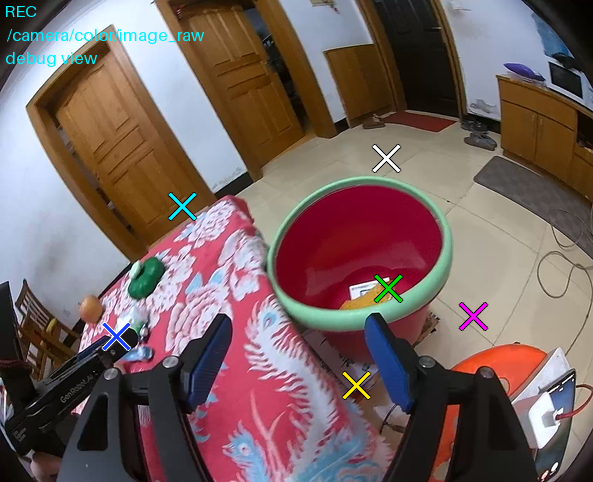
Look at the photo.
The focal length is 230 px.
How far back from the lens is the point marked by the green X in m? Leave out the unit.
0.415
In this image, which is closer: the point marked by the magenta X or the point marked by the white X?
point marked by the magenta X
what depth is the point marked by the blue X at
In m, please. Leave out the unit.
0.144
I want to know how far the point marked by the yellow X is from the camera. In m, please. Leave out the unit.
0.369
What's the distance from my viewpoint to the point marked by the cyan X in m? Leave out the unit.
1.903
